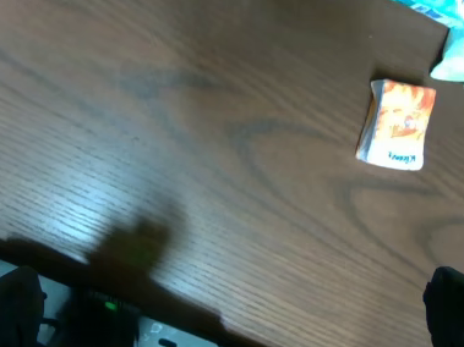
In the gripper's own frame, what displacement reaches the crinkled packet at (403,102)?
14.7 cm to the right, then 3.8 cm down, then 25.0 cm forward
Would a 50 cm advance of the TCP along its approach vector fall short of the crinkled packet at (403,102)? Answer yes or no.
no
